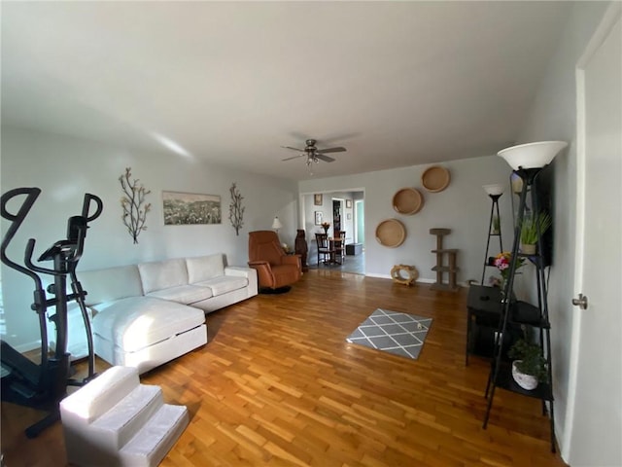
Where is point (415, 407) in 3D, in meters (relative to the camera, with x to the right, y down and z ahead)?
(0.73, 1.22, 1.72)

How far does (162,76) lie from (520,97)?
2.93 metres

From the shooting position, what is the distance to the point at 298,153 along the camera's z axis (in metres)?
3.85

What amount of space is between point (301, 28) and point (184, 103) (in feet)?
4.42

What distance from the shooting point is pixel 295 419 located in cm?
163

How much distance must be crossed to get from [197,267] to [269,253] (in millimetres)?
1419

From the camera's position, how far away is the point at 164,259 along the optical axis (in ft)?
12.5

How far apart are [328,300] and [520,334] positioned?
2.48m

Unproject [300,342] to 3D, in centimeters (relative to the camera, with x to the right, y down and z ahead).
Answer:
(-11, 119, 266)

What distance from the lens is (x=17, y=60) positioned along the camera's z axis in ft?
4.99

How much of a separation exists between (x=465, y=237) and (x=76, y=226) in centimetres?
537

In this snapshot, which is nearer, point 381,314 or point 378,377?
point 378,377

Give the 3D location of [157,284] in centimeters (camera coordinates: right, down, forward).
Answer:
(-208, 69, 333)

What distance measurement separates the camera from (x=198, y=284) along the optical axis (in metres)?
3.62

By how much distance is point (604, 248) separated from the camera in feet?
3.18

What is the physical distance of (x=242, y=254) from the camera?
16.6 feet

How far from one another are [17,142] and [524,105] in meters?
5.10

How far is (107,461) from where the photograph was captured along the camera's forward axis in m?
1.32

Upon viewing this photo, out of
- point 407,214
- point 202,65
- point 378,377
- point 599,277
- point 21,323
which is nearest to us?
point 599,277

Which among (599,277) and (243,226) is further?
(243,226)

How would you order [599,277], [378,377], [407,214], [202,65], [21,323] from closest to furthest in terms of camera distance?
1. [599,277]
2. [202,65]
3. [378,377]
4. [21,323]
5. [407,214]

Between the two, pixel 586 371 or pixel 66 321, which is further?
pixel 66 321

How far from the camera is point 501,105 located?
231 centimetres
